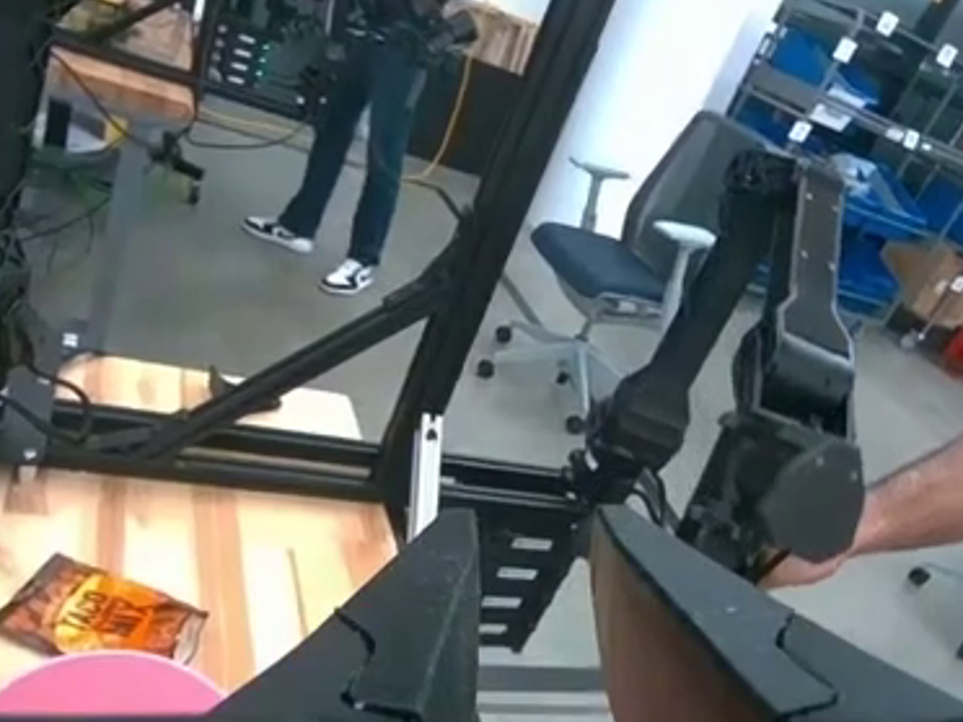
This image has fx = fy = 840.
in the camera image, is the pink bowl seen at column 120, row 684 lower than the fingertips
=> Yes.
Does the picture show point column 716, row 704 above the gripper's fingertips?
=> No.
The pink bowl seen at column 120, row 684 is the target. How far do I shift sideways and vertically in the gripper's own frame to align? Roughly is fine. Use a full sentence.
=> The in-plane displacement from the gripper axis to the pink bowl seen at column 120, row 684 amounts to 21 centimeters to the left and 26 centimeters down.
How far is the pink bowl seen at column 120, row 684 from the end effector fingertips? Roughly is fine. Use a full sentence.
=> The pink bowl lies roughly 44 centimeters from the fingertips.
